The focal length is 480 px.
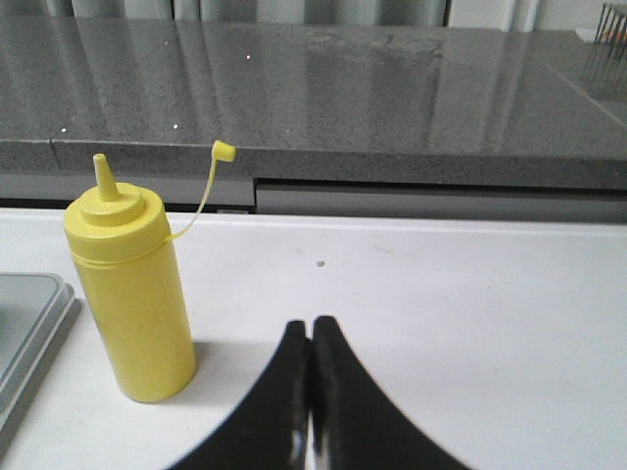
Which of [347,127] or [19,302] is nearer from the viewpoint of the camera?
[19,302]

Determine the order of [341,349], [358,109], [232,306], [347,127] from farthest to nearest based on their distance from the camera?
[358,109] > [347,127] > [232,306] > [341,349]

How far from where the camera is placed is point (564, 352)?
0.42 metres

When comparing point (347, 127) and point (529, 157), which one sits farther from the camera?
point (347, 127)

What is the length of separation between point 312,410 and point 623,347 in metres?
0.44

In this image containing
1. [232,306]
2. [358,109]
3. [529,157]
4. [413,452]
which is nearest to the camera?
[413,452]

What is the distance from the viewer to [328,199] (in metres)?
0.59

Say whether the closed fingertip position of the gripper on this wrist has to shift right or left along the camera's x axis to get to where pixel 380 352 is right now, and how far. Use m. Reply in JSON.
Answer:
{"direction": "right", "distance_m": 0.058}

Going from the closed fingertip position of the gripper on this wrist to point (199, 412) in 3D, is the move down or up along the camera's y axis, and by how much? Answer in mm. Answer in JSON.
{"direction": "down", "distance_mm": 112}

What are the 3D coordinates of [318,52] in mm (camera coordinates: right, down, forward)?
(14, -299, 846)

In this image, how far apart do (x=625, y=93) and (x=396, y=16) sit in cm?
51.2

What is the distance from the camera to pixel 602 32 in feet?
3.14

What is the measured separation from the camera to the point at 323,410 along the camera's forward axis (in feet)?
0.27

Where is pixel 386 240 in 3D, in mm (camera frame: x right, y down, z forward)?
(87, 19, 554)

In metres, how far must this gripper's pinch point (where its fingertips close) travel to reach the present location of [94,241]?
0.21

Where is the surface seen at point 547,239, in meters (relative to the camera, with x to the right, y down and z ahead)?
(0.271, 0.018, 0.558)

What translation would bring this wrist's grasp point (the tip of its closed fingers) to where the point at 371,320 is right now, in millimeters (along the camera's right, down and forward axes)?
(54, 59, 335)

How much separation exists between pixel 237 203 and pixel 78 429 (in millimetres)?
308

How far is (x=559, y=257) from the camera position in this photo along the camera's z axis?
1.742 ft

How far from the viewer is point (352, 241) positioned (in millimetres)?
552

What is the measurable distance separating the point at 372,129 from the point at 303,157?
0.10 m

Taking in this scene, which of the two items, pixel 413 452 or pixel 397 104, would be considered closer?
pixel 413 452

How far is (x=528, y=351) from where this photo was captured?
425 mm

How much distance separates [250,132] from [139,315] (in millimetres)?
300

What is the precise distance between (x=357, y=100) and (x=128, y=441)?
48.9cm

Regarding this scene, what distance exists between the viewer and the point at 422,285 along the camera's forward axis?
1.611 feet

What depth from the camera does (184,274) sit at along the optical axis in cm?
50.2
